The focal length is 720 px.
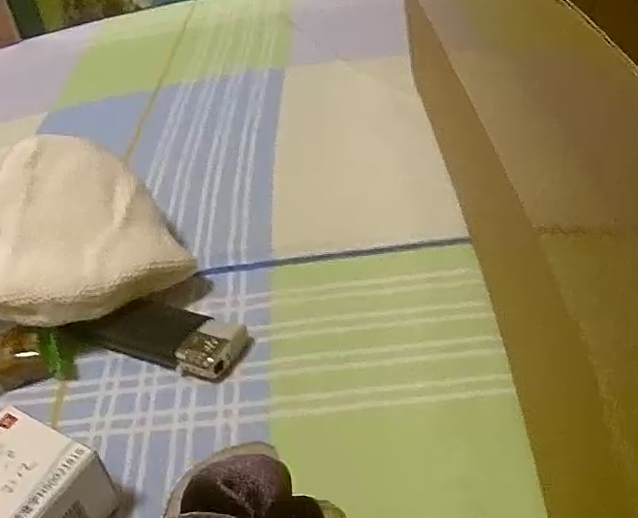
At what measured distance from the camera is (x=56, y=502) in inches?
6.99

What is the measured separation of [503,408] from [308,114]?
205 millimetres

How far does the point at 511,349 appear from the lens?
0.721ft

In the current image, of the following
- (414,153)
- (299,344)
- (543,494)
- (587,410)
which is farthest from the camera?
(414,153)

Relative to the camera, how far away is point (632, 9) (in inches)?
13.88

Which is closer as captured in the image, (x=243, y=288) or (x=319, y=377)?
(x=319, y=377)

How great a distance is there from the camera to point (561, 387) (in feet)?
0.524

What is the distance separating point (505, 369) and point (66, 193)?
17.2 cm

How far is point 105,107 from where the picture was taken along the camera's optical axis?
415mm

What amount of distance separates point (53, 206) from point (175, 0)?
0.333m

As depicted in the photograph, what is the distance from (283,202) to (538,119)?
175mm

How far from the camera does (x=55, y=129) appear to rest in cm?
40.3

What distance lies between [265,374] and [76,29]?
1.345 ft

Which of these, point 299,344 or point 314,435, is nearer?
point 314,435

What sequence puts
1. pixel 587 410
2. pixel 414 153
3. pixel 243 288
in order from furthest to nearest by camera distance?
pixel 414 153 → pixel 243 288 → pixel 587 410

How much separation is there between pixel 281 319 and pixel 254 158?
112mm

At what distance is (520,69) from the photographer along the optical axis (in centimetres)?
15.7

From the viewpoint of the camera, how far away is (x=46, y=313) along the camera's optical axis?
0.806ft

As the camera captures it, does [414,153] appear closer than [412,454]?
No

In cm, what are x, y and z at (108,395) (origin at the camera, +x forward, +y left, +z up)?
(24.1, 7.3, -4.6)

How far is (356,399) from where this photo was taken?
0.226 meters

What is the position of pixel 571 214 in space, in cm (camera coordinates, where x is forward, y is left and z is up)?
(13.7, -5.0, 1.0)

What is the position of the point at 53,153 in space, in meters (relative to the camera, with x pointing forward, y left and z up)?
(0.276, 0.104, 0.045)
